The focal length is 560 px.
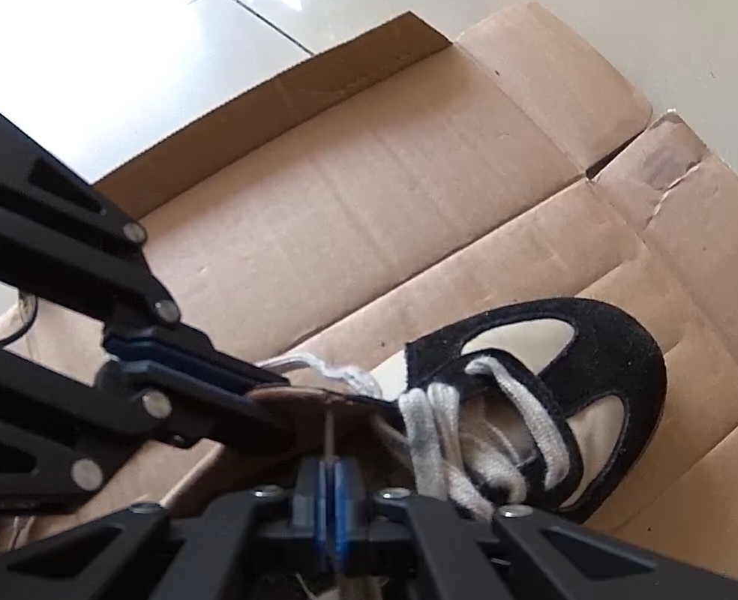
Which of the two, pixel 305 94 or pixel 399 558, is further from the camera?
pixel 305 94

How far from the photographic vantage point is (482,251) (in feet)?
0.914

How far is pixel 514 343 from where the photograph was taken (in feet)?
0.679

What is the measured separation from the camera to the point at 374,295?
0.277 meters

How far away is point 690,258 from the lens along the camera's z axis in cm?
25.3

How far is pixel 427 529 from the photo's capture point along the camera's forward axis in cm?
8.7

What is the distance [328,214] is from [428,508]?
221mm

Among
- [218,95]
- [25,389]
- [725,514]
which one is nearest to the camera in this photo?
[25,389]

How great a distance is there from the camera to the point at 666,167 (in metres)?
0.262

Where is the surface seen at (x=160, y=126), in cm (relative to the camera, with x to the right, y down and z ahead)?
(-14.1, -12.1, 35.4)

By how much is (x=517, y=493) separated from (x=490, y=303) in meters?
0.120

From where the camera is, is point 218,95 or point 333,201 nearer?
point 333,201

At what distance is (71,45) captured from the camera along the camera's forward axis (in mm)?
422

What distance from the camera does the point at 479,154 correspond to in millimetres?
301

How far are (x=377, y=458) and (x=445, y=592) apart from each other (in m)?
0.112

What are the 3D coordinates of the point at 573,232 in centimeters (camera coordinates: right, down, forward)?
(10.6, -3.5, 27.5)

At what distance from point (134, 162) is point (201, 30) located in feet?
0.532

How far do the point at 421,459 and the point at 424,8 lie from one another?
1.090 feet

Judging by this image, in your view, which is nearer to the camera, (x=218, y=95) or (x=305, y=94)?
(x=305, y=94)

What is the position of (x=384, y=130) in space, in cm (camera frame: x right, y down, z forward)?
(1.0, -9.9, 31.7)

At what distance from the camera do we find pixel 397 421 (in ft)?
0.565

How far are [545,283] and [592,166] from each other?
0.079m

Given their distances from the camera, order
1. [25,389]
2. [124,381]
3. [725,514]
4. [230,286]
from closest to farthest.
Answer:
[25,389] < [124,381] < [725,514] < [230,286]
